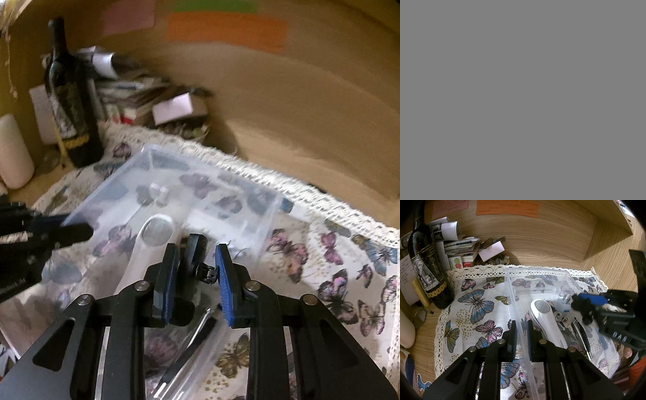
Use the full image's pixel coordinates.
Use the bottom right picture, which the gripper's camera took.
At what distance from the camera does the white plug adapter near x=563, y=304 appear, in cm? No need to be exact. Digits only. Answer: 20
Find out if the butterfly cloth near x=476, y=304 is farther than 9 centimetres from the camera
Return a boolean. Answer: True
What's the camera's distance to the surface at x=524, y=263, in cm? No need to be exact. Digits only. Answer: 37
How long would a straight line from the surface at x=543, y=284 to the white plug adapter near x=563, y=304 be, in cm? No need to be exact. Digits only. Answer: 7
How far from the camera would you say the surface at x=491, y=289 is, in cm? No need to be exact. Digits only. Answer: 23
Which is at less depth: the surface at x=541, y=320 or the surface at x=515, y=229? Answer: surface at x=541, y=320
